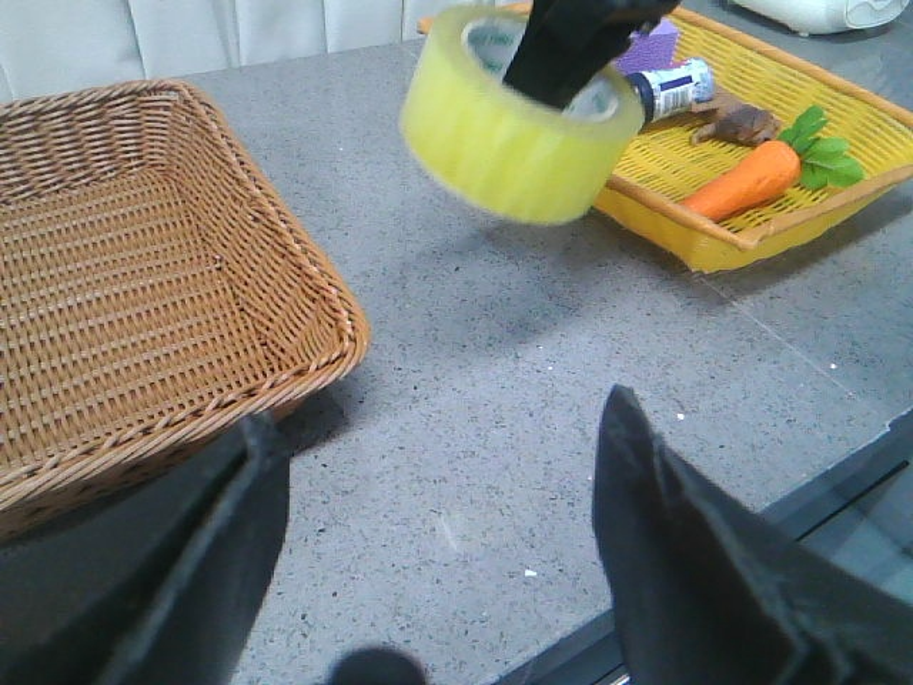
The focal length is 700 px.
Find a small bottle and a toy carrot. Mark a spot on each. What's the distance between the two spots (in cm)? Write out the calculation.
Small bottle: at (666, 92), depth ≈ 62.9 cm
Toy carrot: at (803, 157), depth ≈ 57.0 cm
Difference across the image ≈ 11.7 cm
Depth difference = 62.9 - 57.0 = 5.9 cm
Total distance = √(difference across the image² + depth difference²) = √(11.7² + 5.9²) = 13.1 cm
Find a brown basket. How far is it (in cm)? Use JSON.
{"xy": [173, 307], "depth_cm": 43.2}
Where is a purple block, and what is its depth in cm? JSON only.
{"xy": [651, 50], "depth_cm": 66.7}
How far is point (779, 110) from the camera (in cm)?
64.8
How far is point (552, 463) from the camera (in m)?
0.38
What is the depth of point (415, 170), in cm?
59.7
